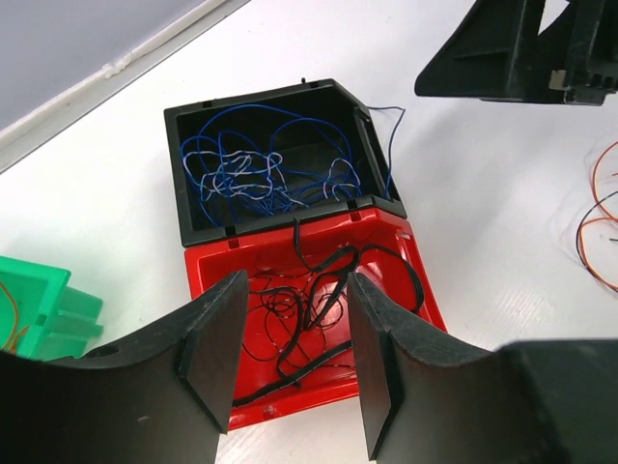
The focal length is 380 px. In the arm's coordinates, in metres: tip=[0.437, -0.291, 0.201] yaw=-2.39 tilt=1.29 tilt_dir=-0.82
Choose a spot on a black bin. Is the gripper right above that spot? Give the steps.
Black bin: at (245, 123)
Going straight down, the gripper lands at: (301, 340)
Gap right in the image ~ -0.048 m
Gap up in the image ~ 0.171 m
Image right, in the arm's axes = (cos(yaw), sin(yaw)) = (cos(-2.39), sin(-2.39)) = (-0.731, -0.683)
Image up, in the arm's axes = (-sin(yaw), cos(yaw)) = (0.683, -0.731)
Move = gap right * image right + gap up * image up = -0.048 * (-0.731, -0.683) + 0.171 * (0.683, -0.731) = (0.152, -0.092) m
Target = tip + move = (0.437, -0.291) + (0.152, -0.092) = (0.589, -0.383) m
Distance to move = sqrt(0.152**2 + (-0.092)**2) = 0.178 m
Lined up (within 0.02 m)? 0.178 >= 0.02, so no
